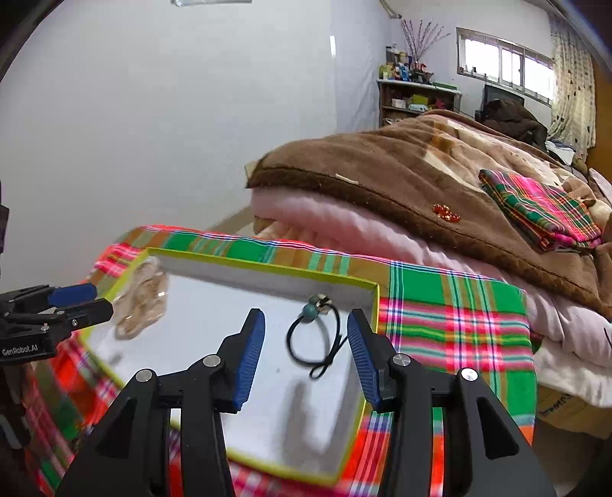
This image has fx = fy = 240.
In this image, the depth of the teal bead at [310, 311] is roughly 19.3cm.
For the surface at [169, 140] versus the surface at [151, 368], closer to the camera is the surface at [151, 368].
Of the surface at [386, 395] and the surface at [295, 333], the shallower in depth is the surface at [386, 395].
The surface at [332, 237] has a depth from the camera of 37.0cm.
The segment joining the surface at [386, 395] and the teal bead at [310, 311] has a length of 13.1cm.
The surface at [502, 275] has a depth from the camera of 25.1cm.
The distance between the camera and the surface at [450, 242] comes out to 29.4cm.
